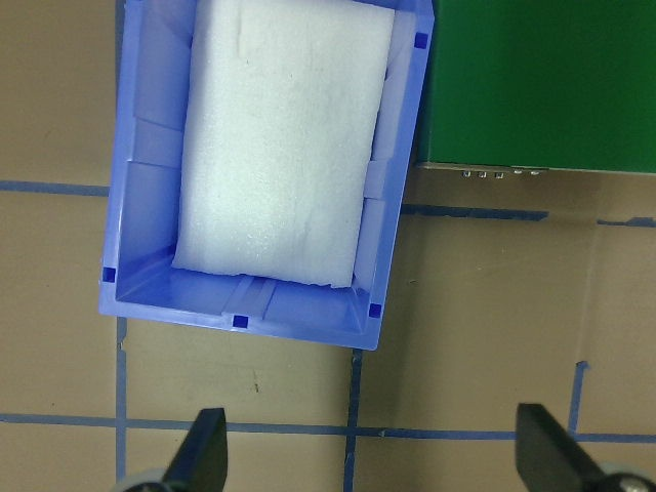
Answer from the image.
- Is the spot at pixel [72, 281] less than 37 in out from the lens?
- Yep
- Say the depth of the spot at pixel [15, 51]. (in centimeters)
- 43.8 cm
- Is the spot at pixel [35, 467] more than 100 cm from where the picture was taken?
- Nope
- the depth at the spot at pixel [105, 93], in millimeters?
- 447 mm
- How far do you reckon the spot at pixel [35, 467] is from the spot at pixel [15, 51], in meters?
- 0.417 m
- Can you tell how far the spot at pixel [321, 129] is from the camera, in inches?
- 16.9 in
